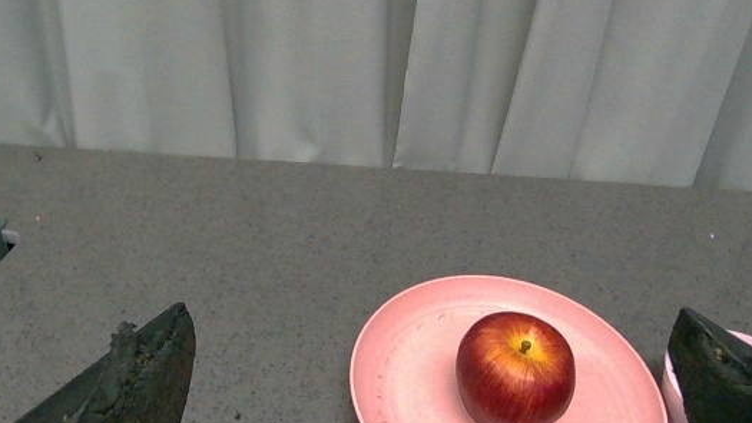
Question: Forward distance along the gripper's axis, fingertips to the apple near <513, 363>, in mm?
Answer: 194 mm.

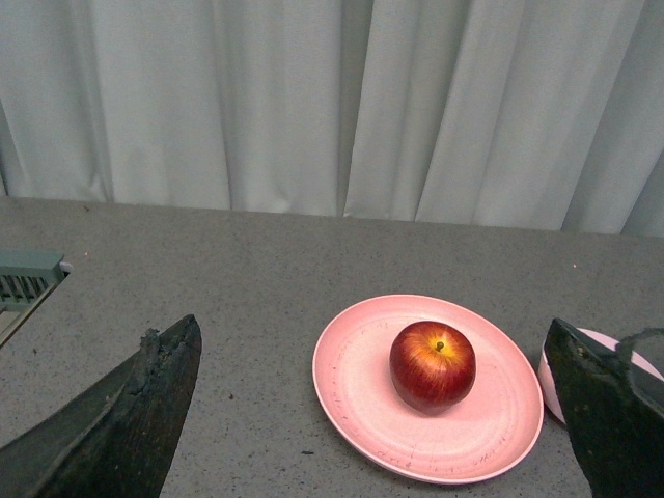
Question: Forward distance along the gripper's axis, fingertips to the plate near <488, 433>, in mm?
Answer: 172 mm.

